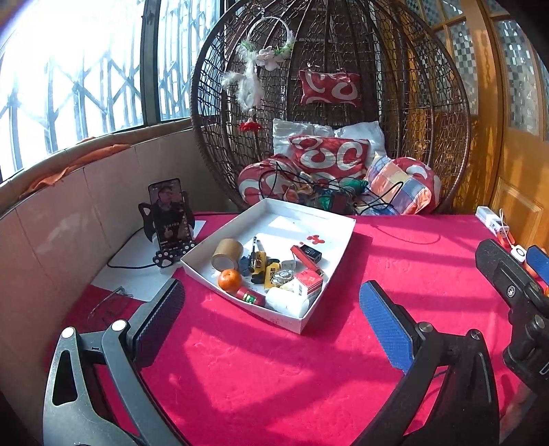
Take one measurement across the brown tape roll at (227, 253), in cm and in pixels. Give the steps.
Real size ~ 4.8 cm
Edge pixels: (213, 252), (239, 258)
Size in pixels = sqrt((239 - 213)**2 + (258 - 252)**2) = 27 px
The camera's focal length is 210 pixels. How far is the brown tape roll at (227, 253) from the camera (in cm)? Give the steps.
Distance from the camera = focal length * real size / size in pixels = 210 * 4.8 / 27 = 37.3 cm
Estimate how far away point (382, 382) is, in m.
0.185
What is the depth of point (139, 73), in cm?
56.0
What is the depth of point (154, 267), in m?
0.388
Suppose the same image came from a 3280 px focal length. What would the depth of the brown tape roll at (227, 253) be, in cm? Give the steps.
Distance from the camera = focal length * real size / size in pixels = 3280 * 4.8 / 27 = 583.1 cm
